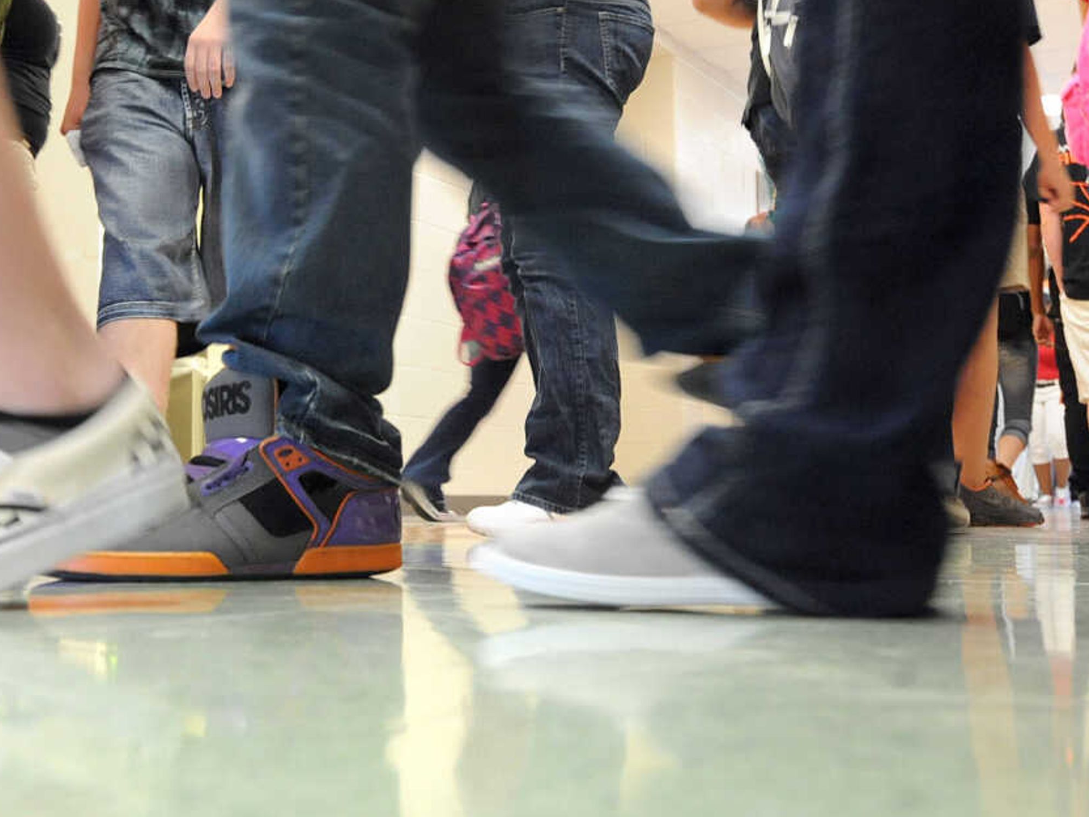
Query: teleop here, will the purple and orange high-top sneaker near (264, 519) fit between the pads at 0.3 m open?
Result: yep
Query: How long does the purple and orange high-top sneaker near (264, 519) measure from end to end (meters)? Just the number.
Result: 0.29
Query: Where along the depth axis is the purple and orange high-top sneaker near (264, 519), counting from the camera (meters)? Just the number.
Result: 1.81
